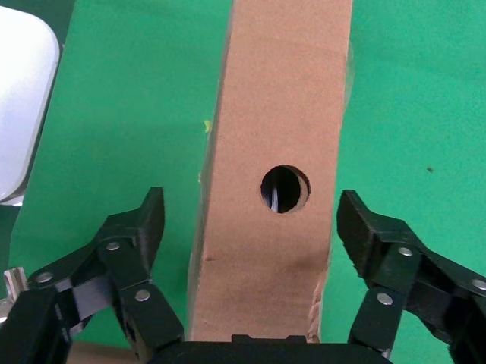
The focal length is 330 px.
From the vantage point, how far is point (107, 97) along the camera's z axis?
0.369 meters

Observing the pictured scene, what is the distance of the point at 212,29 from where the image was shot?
38.1cm

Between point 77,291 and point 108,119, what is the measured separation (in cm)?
30.9

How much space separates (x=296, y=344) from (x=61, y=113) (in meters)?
0.381

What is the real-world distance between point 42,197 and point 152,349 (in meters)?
0.351

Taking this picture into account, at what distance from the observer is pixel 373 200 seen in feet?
1.236

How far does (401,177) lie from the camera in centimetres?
38.0

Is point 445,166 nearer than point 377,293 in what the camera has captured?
No

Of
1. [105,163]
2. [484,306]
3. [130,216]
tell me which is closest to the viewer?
[484,306]

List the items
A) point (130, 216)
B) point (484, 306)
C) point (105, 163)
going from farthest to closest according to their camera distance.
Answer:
point (105, 163) > point (130, 216) > point (484, 306)

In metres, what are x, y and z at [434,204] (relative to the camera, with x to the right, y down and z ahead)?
(0.216, 0.026, 0.380)

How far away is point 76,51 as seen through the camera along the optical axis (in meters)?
0.372

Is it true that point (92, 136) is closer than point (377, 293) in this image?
No

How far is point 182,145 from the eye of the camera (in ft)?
1.210

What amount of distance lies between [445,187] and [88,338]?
429 millimetres

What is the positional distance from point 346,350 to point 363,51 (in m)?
0.387

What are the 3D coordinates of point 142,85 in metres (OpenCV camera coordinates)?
(-0.114, -0.109, 0.372)

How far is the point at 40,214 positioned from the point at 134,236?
308 millimetres

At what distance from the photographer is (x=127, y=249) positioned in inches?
4.11

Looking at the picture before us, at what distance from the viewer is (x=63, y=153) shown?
36.2 cm

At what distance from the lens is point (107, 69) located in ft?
1.219

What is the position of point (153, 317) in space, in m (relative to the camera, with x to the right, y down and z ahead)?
(-0.022, 0.033, 0.079)
